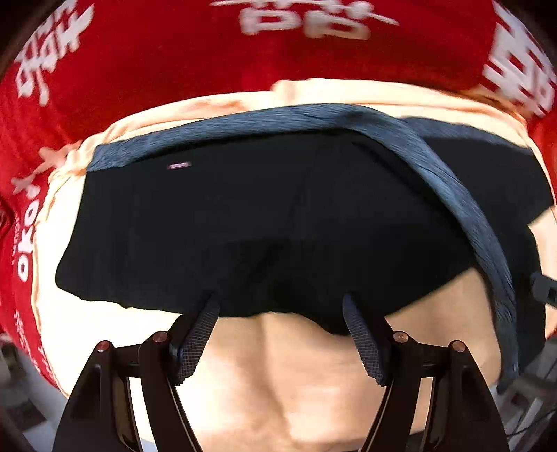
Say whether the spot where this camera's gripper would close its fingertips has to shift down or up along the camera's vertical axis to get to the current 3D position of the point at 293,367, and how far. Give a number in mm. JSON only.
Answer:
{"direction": "down", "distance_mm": 65}

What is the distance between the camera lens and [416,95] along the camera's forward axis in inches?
8.23

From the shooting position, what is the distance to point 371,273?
157mm

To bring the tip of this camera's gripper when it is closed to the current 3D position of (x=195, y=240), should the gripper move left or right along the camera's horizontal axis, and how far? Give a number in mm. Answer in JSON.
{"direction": "left", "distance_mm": 69}

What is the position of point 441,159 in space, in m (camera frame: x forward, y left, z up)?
(0.177, -0.181, 0.084)

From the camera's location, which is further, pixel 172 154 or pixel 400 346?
pixel 172 154

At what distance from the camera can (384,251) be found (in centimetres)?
16.0

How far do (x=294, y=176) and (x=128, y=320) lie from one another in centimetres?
20.9

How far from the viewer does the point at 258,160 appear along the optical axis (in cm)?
18.9

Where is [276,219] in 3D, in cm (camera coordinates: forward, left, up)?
(17.1, 0.3, 1.3)

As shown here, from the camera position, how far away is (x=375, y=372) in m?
0.07

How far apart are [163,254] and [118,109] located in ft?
0.78

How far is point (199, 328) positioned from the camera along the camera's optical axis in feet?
0.28

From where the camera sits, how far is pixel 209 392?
0.444 feet

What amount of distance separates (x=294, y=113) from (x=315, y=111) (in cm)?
2.0

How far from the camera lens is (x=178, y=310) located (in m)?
0.15

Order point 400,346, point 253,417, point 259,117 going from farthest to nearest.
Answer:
point 259,117
point 253,417
point 400,346

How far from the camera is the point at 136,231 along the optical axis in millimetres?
172

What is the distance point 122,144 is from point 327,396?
34.3 centimetres

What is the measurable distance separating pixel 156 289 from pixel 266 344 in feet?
0.34

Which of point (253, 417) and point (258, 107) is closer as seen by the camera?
point (253, 417)

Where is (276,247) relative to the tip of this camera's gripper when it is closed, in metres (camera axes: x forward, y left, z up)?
(0.033, 0.002, 0.026)

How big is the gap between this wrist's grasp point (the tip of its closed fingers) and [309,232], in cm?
5.7

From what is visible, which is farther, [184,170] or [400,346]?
[184,170]

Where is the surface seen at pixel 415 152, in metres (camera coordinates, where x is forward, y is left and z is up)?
(0.167, -0.133, 0.082)

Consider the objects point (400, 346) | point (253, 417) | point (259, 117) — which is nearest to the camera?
point (400, 346)

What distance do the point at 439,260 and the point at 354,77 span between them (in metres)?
0.24
